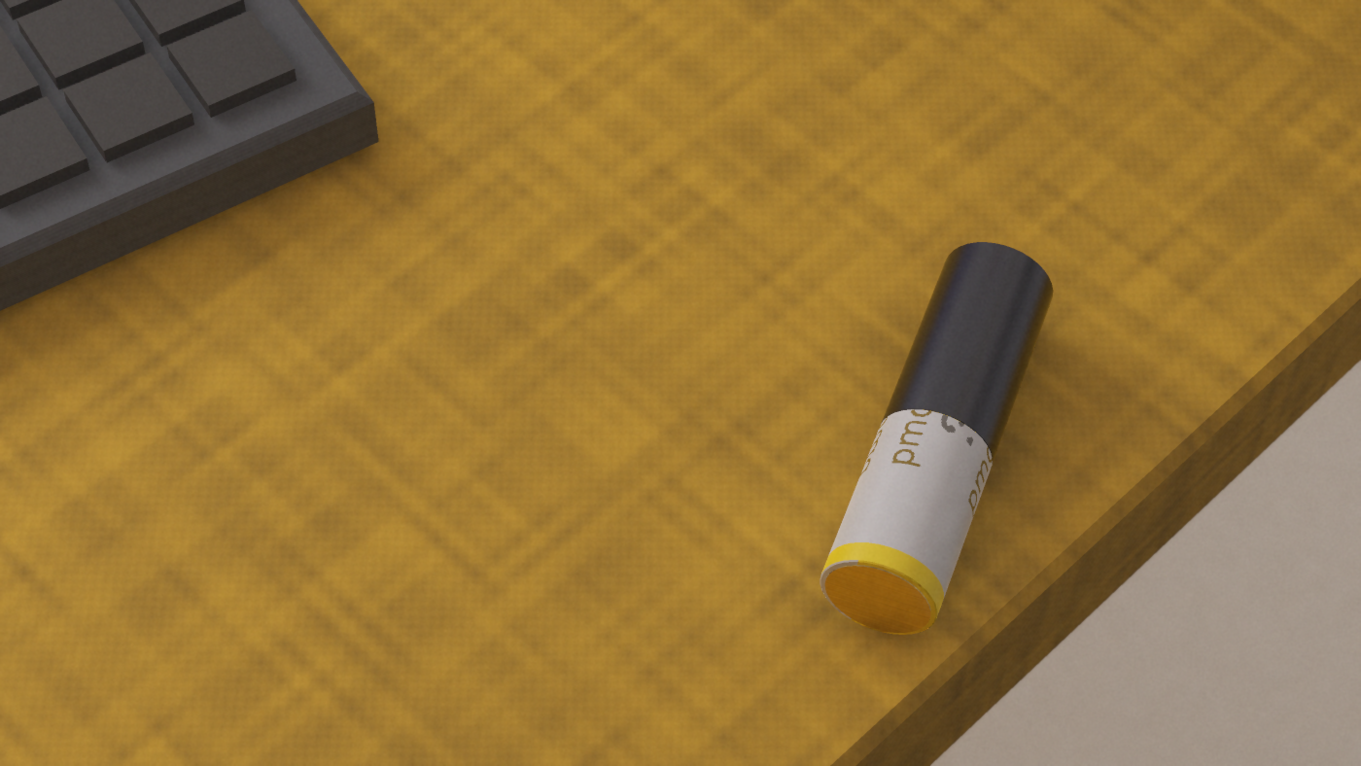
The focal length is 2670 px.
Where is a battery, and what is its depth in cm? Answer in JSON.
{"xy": [937, 440], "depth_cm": 40.3}
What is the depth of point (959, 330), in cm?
41.6
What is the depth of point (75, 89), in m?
0.445
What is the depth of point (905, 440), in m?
0.404
